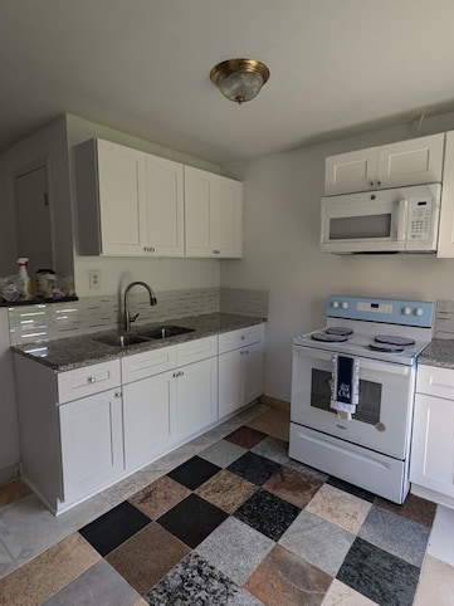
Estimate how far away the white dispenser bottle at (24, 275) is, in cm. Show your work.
Endpoints: (22, 257), (27, 299)
Actual span ≈ 27.2 cm
Span in the image = √((27 - 22)² + (299 - 257)²) = 42 px
Focal length ≈ 340 px
Depth = focal length · actual span / span in the image = 340 · 27.2 / 42 = 220.2 cm
